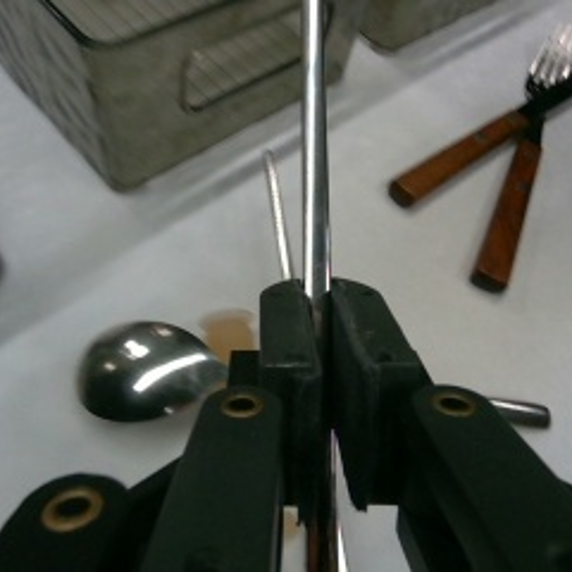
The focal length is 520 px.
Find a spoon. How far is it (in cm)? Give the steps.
Location: (148, 370)
Opposite edges: (152, 322), (152, 418)
Span in the image = 418 - 322 = 96 px
True span ≈ 3.3 cm
Depth = focal length * true span / span in the image = 520 * 3.3 / 96 = 17.9 cm
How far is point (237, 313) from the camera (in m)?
0.21
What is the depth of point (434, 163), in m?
0.25
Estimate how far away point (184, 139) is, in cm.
22.9
